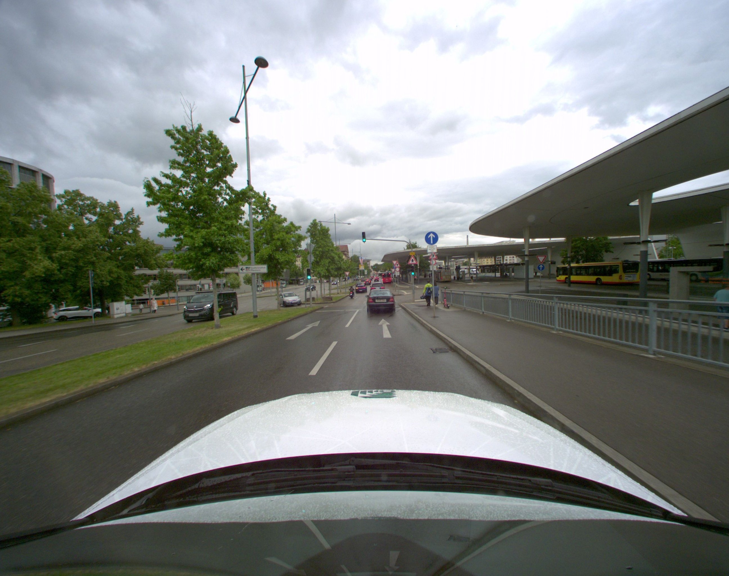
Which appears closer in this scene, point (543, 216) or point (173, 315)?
point (543, 216)

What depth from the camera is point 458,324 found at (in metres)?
9.33

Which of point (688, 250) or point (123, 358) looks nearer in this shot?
point (123, 358)

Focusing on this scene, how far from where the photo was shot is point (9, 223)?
1798cm

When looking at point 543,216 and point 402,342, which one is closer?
point 402,342

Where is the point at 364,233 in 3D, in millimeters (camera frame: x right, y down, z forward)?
(-470, -4301, 22690)

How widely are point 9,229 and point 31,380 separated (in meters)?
22.7

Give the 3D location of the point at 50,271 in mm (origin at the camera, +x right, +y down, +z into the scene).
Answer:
(-21059, -973, 17989)

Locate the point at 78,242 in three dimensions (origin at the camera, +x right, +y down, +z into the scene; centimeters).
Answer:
(-2119, -317, 1989)

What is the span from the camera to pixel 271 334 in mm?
9489

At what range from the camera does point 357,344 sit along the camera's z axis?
24.2ft

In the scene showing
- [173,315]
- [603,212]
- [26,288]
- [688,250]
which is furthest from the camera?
[688,250]

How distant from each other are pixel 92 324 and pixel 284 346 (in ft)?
74.3

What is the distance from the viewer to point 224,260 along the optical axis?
34.2 ft

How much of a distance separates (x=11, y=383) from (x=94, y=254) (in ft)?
72.6

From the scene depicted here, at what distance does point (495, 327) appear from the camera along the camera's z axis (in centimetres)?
841

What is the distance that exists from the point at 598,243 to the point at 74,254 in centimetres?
6059

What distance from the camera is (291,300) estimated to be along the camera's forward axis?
26726 millimetres

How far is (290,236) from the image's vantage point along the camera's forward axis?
17367mm

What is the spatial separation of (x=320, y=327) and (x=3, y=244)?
75.1ft

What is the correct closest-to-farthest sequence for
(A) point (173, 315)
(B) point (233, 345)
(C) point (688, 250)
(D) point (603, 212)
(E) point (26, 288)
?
(B) point (233, 345)
(E) point (26, 288)
(D) point (603, 212)
(A) point (173, 315)
(C) point (688, 250)

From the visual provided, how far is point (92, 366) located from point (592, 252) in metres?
55.8

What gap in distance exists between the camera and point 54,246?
2027 cm
